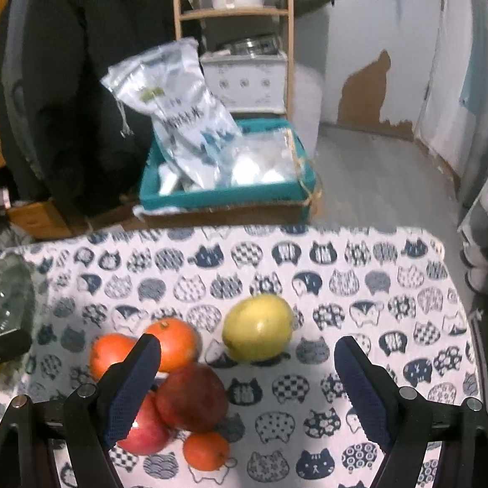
The estimated depth of the smaller orange at (206, 450) from the camera is 0.196 meters.
From the image, the width of the green apple at (258, 327) is estimated at 0.078 meters.
Along the camera's viewing axis, the green apple at (258, 327) is 0.250 meters out.
The distance from the camera to the bench at (384, 269) comes out to 0.332 meters.
